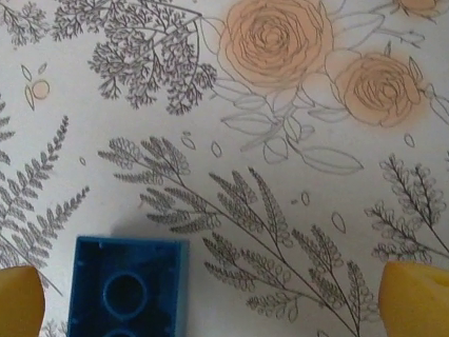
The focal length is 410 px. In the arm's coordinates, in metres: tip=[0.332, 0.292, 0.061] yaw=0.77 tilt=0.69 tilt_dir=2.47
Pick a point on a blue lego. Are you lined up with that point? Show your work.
Blue lego: pixel (127, 318)
Spot straight below the gripper: (225, 268)
Offset right in the image ≈ -0.027 m
Offset up in the image ≈ -0.012 m
Image right, in the arm's axes = (cos(yaw), sin(yaw)) = (cos(0.77), sin(0.77)) = (0.718, 0.696)
Image up, in the arm's axes = (-sin(yaw), cos(yaw)) = (-0.696, 0.718)
Move = offset right × image right + offset up × image up = -0.027 × (0.718, 0.696) + (-0.012) × (-0.696, 0.718) = (-0.011, -0.027) m
New position = tip + move = (0.332, 0.292) + (-0.011, -0.027) = (0.321, 0.265) m
Length of the move = √((-0.011)² + (-0.027)²) = 0.029 m
Lined up (within 0.02 m)? 0.029 ≥ 0.02, so no
